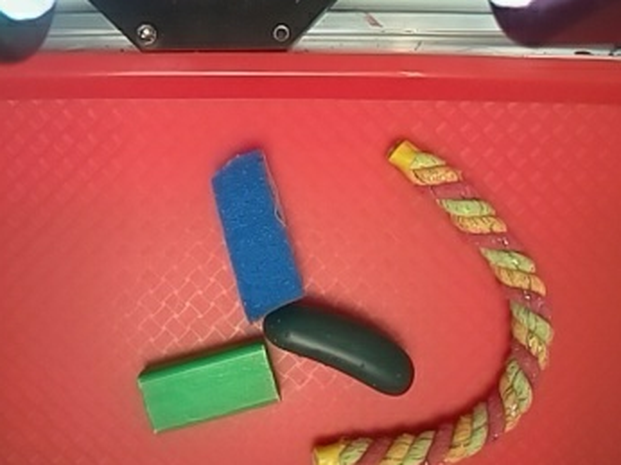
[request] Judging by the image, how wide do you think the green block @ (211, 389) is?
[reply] 1 inch
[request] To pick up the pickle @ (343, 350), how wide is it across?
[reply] 1 inch
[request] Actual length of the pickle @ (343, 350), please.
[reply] 3 inches
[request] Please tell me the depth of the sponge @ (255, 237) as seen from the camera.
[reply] 10 inches
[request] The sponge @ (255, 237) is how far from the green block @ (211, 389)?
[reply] 3 inches
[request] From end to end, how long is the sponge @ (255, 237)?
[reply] 3 inches
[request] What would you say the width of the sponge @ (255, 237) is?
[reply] 1 inch
